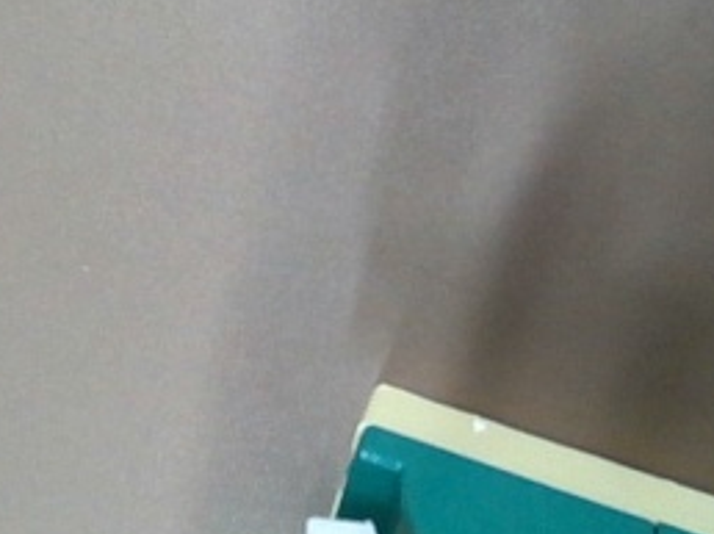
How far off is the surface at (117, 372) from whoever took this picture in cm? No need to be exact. 21
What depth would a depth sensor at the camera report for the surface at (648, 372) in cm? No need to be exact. 19
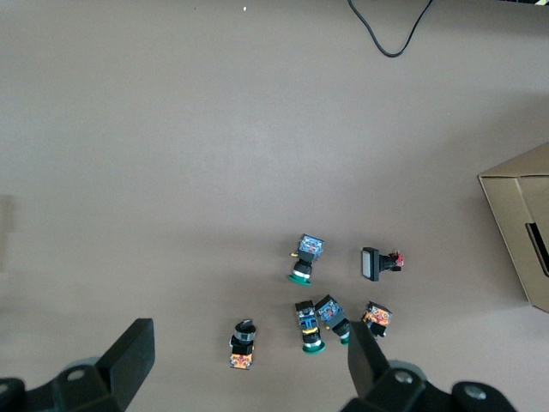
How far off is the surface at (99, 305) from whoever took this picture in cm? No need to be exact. 56
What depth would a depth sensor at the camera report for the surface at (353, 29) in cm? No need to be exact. 53
